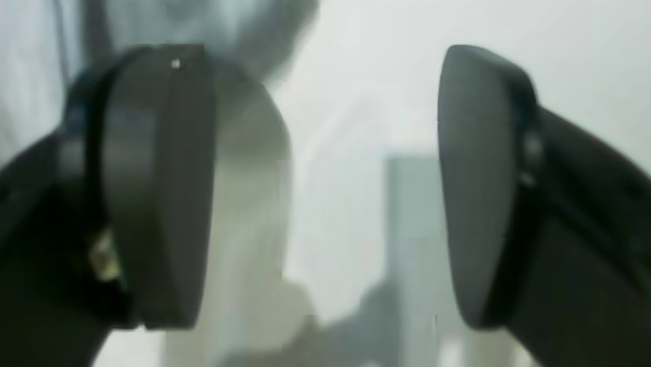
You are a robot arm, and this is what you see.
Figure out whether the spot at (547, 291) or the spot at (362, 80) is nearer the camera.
spot at (547, 291)

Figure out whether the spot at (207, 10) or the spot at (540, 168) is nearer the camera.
spot at (540, 168)

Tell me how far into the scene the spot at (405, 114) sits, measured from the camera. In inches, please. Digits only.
6.8

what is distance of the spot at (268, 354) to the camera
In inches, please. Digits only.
7.2

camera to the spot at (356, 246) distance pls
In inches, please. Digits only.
7.0

